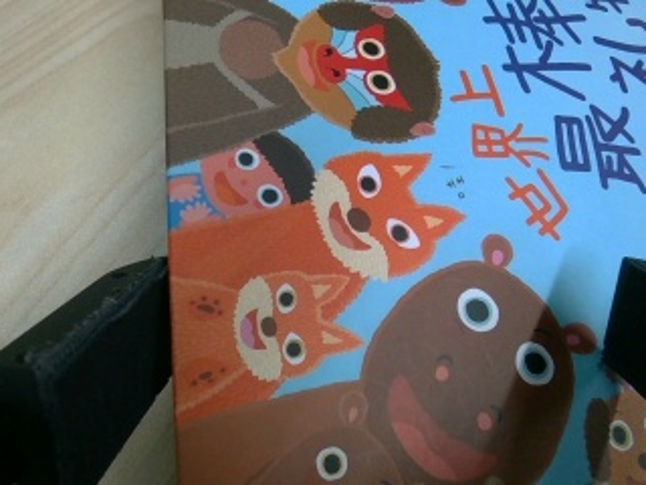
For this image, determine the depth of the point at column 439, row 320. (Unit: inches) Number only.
3.1
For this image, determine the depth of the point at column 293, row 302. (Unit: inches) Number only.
3.0
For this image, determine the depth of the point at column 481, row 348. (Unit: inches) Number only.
3.1
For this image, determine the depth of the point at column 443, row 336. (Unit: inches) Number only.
3.1
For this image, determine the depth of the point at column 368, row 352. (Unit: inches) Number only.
3.0
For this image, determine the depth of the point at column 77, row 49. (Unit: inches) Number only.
5.5
